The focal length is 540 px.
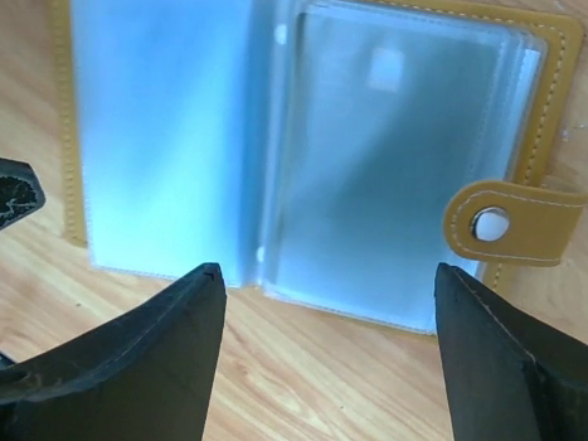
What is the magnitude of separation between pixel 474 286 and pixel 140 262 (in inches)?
4.74

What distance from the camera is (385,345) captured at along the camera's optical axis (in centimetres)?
18.7

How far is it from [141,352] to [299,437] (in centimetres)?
14.5

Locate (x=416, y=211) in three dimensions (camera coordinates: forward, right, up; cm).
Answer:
(15.5, 3.6, 0.3)

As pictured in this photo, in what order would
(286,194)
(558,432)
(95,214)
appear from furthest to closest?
(95,214), (286,194), (558,432)

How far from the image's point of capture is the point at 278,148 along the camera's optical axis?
0.163 metres

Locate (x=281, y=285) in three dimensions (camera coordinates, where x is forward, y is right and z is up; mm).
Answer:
(180, -4, -21)

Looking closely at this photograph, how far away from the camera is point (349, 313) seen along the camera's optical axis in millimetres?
177

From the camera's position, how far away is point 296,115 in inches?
6.20

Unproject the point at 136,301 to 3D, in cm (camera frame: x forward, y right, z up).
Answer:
(21.8, -6.2, -3.2)

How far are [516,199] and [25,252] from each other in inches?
7.59

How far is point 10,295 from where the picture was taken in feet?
0.787

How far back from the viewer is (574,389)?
6.2cm

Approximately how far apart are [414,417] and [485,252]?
9.0cm

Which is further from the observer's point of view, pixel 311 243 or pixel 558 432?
pixel 311 243

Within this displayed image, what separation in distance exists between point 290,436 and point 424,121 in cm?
13.9

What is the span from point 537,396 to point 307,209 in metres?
0.104

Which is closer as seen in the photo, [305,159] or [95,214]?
[305,159]

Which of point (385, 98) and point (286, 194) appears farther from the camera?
point (286, 194)

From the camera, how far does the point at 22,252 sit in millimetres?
228

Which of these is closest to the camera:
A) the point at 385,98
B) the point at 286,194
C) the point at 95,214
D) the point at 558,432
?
the point at 558,432

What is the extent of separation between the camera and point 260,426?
0.221 metres

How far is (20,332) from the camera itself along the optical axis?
0.247 m
